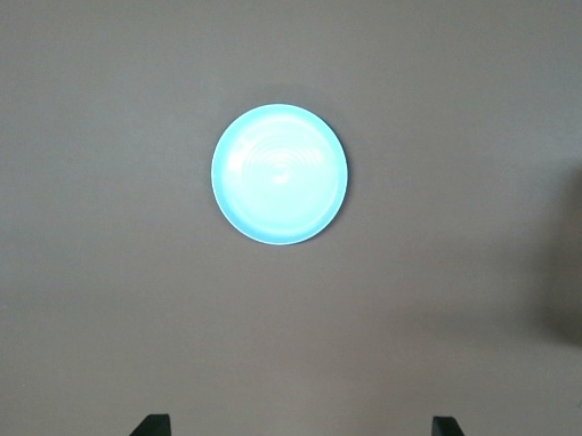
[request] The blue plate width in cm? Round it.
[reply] 18 cm
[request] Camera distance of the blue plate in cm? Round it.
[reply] 60 cm
